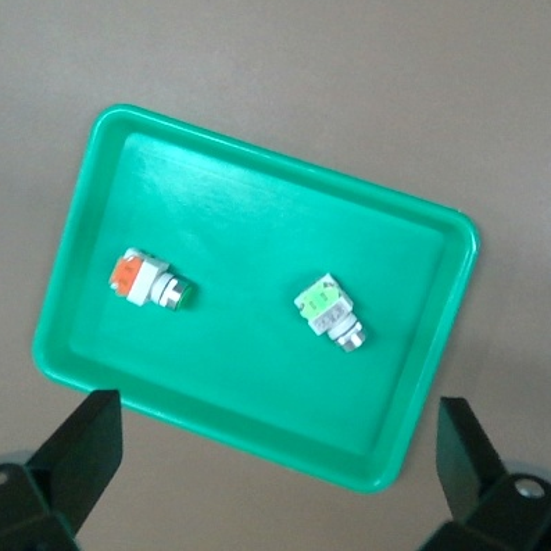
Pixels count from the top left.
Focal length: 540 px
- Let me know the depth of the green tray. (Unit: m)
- 0.471 m.
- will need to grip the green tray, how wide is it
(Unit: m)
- 0.336 m.
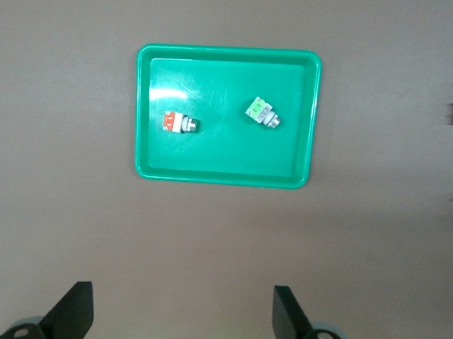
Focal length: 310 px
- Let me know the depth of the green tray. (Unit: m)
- 0.587 m.
